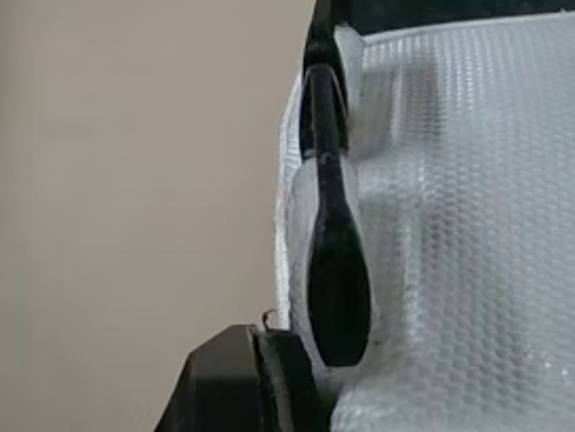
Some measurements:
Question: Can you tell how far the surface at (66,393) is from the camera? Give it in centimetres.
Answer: 15.6

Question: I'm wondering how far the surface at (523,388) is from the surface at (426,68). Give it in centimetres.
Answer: 6.0

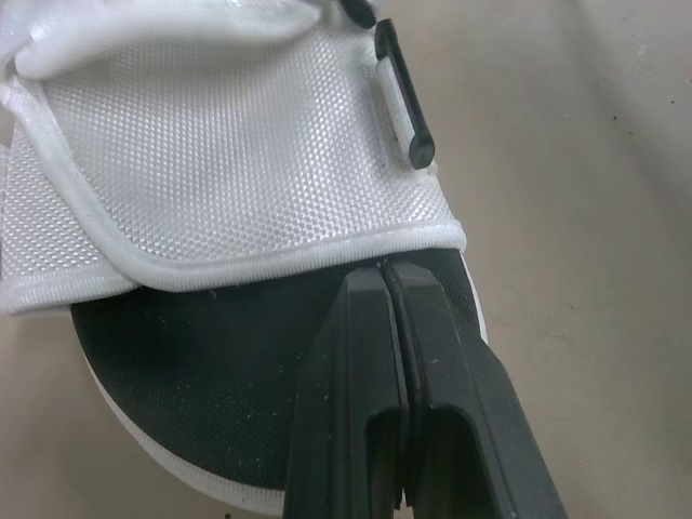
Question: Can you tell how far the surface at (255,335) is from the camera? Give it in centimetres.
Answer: 9.5

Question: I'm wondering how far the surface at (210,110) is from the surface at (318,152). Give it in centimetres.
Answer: 3.5

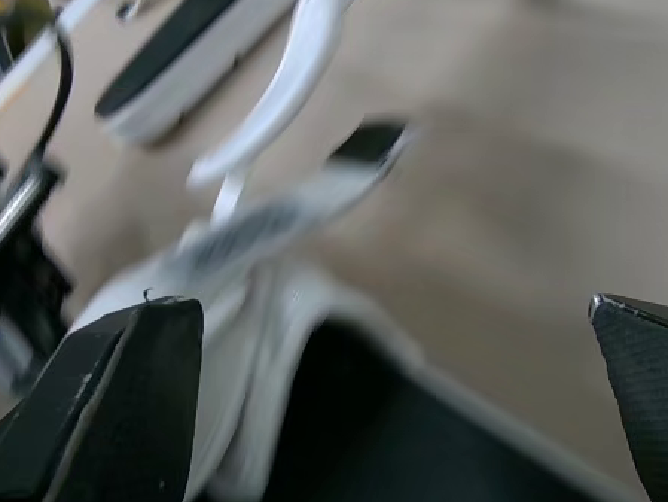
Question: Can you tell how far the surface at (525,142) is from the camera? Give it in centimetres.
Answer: 19.2

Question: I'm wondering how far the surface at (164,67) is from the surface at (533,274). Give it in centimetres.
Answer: 24.8

